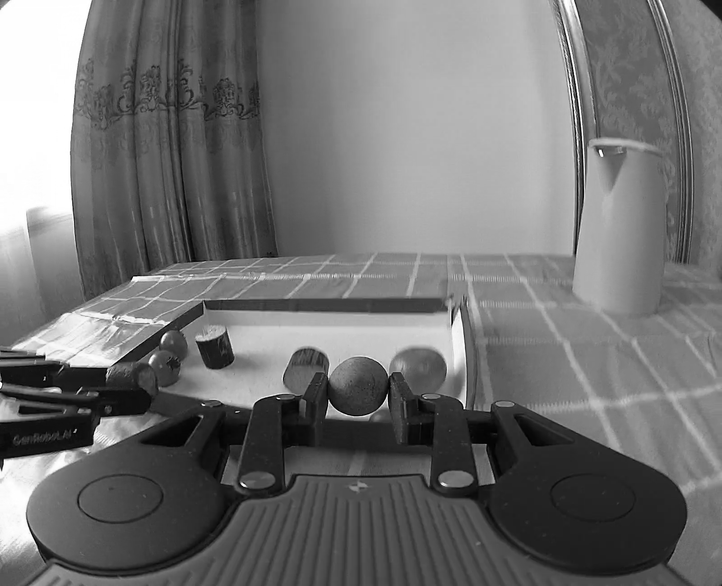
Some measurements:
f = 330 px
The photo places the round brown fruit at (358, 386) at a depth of 12.7 cm.
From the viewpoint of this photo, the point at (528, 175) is 92.6 cm away.
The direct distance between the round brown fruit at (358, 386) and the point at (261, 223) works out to 145.9 cm.
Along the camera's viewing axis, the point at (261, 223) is 146.6 cm out.
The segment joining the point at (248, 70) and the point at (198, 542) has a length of 165.6 cm.
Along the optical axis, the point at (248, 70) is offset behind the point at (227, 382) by 91.8 cm.
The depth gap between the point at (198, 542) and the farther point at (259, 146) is 131.2 cm.
